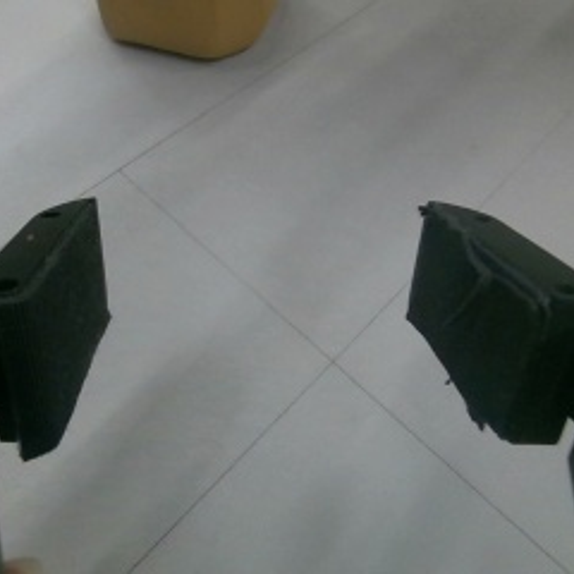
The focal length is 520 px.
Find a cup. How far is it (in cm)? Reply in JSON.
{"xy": [190, 27], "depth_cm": 18.4}
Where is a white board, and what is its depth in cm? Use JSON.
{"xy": [438, 144], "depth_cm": 18.5}
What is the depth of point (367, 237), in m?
0.164
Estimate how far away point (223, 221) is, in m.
0.165
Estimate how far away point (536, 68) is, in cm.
20.6
